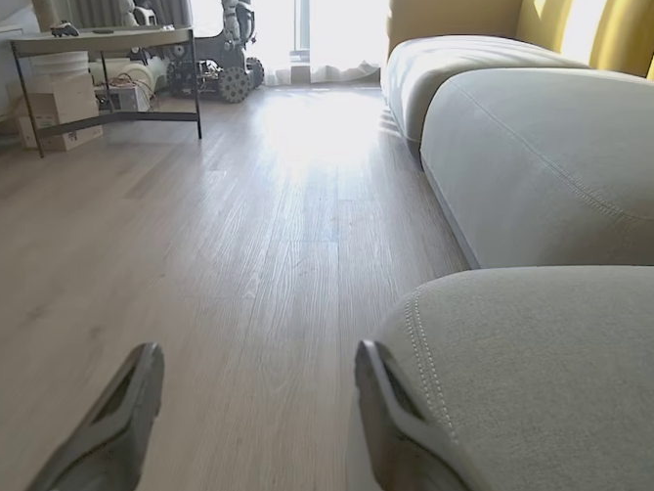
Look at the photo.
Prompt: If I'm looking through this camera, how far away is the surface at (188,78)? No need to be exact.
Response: approximately 340 centimetres

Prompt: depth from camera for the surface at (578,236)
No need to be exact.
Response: approximately 66 centimetres

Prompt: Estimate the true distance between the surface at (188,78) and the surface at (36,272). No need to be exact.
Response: approximately 257 centimetres

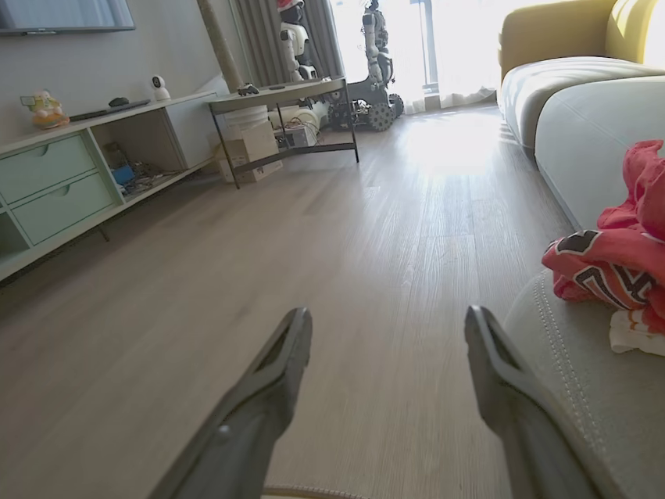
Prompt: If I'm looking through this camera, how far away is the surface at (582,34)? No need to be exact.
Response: approximately 218 centimetres

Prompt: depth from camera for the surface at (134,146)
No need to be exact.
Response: approximately 230 centimetres

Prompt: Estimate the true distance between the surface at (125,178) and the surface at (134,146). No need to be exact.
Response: approximately 31 centimetres

